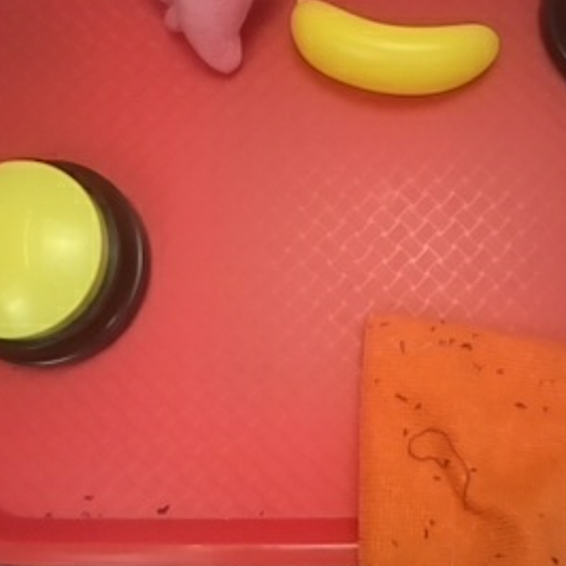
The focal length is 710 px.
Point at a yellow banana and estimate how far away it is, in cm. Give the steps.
Pixel: (392, 50)
Edges: (294, 37), (486, 68)
Size in the image = sqrt((486 - 294)^2 + (68 - 37)^2) = 194 px
True size ≈ 8.2 cm
Distance from the camera = focal length * true size / size in the image = 710 * 8.2 / 194 = 30.0 cm
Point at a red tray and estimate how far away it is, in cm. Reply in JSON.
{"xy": [264, 313], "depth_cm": 29.6}
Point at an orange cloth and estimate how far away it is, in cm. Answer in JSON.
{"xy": [484, 456], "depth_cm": 27.3}
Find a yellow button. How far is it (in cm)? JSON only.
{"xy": [22, 250], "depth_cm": 26.2}
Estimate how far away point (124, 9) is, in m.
0.31
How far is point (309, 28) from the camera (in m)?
0.29
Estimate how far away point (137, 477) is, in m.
0.29
